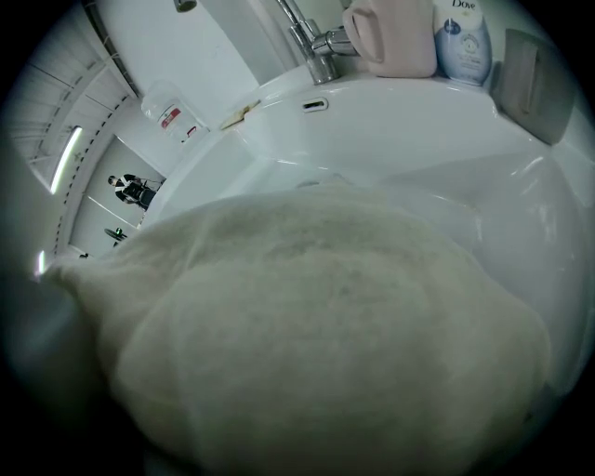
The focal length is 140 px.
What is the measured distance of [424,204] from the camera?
137mm

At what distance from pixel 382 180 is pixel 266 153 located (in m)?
0.311

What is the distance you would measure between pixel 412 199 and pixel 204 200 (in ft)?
1.557

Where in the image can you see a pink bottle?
[390, 37]

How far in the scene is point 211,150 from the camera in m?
0.330

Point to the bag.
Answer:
(324, 344)

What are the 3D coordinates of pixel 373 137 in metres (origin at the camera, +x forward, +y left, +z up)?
(0.153, -0.102, 0.130)

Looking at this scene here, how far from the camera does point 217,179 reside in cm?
36.5

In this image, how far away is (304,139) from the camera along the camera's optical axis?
0.240 meters

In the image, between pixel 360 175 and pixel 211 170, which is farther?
pixel 211 170

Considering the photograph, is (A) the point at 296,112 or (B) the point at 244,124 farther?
(B) the point at 244,124

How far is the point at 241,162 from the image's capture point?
385 millimetres

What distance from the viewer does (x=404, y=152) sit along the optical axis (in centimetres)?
13.6

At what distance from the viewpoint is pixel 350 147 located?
0.189m

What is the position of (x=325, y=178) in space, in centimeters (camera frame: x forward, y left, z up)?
(25.3, -5.4, 10.6)

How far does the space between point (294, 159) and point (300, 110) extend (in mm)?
114

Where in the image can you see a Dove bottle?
(463, 37)

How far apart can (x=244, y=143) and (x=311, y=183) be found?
0.281 m

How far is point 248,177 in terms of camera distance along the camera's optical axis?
14.64 inches

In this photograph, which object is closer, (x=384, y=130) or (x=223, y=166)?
(x=384, y=130)
